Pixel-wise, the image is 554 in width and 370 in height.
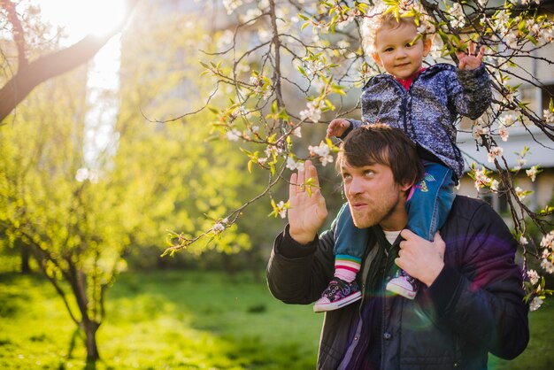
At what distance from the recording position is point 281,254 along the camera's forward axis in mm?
2229

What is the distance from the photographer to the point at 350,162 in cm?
217

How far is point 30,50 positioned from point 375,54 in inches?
112

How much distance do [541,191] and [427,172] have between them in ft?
17.7

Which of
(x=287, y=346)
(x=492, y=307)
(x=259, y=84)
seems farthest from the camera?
(x=287, y=346)

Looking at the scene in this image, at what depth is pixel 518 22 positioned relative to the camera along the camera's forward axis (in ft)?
8.94

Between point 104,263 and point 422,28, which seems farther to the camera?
point 104,263

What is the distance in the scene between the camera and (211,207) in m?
15.3

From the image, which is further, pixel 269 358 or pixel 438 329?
pixel 269 358

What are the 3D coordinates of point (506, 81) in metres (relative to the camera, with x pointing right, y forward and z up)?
(1.30, 3.16, 0.58)

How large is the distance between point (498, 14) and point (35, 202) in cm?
535

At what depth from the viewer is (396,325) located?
203 cm

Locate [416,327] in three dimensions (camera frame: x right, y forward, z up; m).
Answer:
(0.50, 2.01, -0.51)

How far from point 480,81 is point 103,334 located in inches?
303

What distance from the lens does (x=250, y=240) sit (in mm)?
15922

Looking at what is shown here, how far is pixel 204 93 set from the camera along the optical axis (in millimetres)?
8492

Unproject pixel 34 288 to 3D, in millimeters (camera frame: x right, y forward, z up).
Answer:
(-5595, 12906, -2383)

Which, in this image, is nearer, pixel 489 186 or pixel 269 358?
pixel 489 186

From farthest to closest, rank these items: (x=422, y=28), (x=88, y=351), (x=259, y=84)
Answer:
(x=88, y=351)
(x=259, y=84)
(x=422, y=28)

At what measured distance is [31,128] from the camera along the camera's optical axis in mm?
6555

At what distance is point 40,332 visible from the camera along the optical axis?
8.05 meters

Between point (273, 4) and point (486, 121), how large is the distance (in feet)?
4.63

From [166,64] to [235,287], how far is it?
28.2 feet
